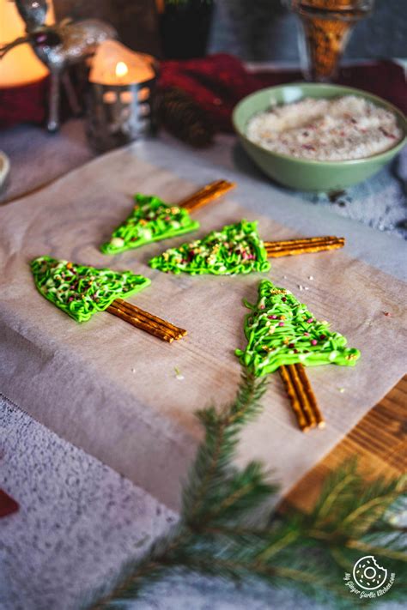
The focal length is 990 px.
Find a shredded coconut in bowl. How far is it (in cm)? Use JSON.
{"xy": [325, 129], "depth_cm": 71.4}
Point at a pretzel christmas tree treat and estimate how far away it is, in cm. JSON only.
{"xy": [98, 294], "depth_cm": 60.5}
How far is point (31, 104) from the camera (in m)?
0.777
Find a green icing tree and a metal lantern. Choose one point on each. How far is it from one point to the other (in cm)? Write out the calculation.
Green icing tree: at (288, 335), depth ≈ 57.7 cm
Metal lantern: at (120, 96), depth ≈ 73.0 cm
Offset across the image ≈ 20.5 cm
Depth offset = 73.0 − 57.7 = 15.3 cm
Straight-line distance = √(offset across the image² + depth offset²) = √(20.5² + 15.3²) = 25.6 cm
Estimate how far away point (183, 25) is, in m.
0.816
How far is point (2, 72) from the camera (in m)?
0.754
